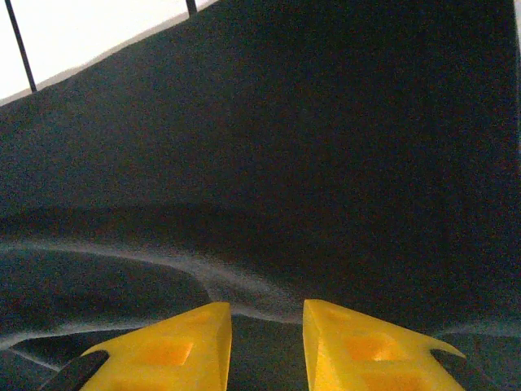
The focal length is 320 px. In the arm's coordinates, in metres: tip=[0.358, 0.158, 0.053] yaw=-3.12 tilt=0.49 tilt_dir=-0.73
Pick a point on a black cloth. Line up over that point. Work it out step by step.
Black cloth: pixel (286, 163)
Where the gripper would land: (302, 271)
Error right in the image ≈ -0.006 m
Error up in the image ≈ 0.043 m
Image right, in the arm's axes = (cos(yaw), sin(yaw)) = (cos(-3.12), sin(-3.12)) = (-1.000, -0.022)
Image up, in the arm's axes = (-sin(yaw), cos(yaw)) = (0.022, -1.000)
Move = error right × image right + error up × image up = -0.006 × (-1.000, -0.022) + 0.043 × (0.022, -1.000) = (0.007, -0.043) m
Target = tip + move = (0.358, 0.158) + (0.007, -0.043) = (0.365, 0.115) m
Distance to move = √(0.007² + (-0.043)²) = 0.044 m
Lined up before moving (within 0.02 m)? 0.044 ≥ 0.02, so no
